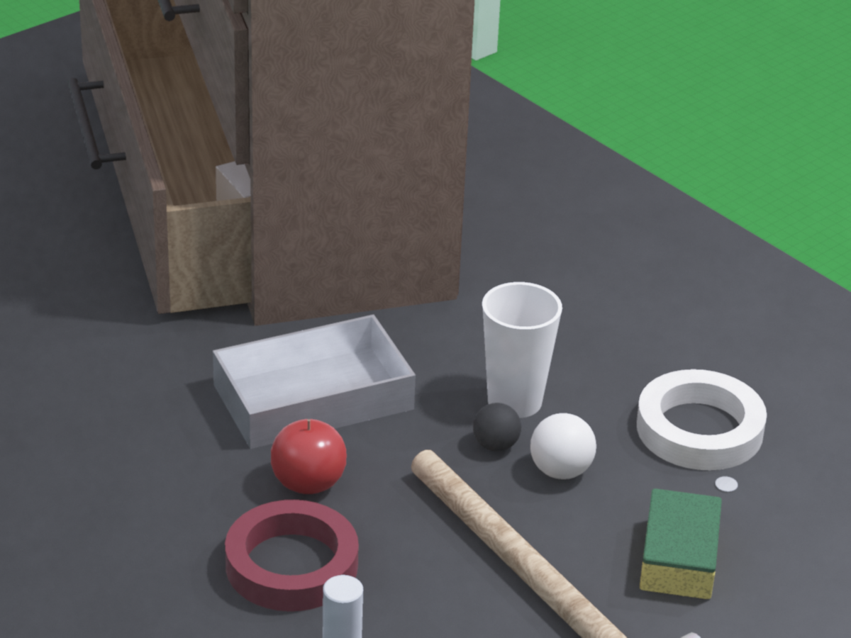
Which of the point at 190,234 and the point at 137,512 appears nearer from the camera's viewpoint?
the point at 137,512

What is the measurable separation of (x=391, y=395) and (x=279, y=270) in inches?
6.93

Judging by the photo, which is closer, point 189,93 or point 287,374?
point 287,374

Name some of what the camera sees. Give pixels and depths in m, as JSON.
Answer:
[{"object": "cup", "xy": [519, 344], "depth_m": 1.938}, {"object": "ball", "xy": [497, 427], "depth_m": 1.932}]

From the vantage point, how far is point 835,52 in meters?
4.423

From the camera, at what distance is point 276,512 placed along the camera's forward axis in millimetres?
1848

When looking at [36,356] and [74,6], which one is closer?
[36,356]

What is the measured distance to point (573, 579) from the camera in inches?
72.04

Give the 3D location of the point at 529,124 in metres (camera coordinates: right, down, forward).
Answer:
(0.113, -0.212, 2.410)

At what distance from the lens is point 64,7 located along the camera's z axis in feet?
14.620

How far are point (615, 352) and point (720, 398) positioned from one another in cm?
11.9

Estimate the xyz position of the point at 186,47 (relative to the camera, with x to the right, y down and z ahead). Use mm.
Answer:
(-266, -302, 2468)

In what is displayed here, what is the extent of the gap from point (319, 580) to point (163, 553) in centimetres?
14.3

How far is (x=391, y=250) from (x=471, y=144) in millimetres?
320

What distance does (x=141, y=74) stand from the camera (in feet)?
7.985

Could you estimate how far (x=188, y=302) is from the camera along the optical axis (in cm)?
208.5

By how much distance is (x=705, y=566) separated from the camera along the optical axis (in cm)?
179.5

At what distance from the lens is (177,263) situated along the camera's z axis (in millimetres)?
2056
